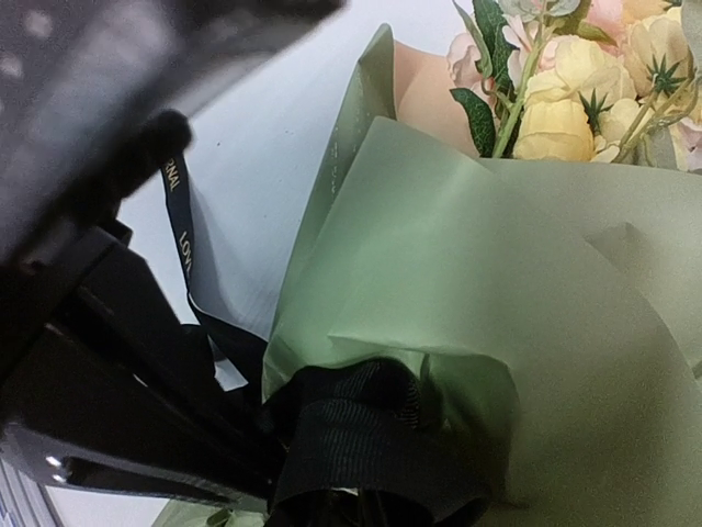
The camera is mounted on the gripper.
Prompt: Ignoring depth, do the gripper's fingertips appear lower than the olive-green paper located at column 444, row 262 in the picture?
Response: yes

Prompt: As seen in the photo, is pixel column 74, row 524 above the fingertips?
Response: no

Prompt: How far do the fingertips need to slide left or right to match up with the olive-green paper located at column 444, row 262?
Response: 1.7 cm to the right

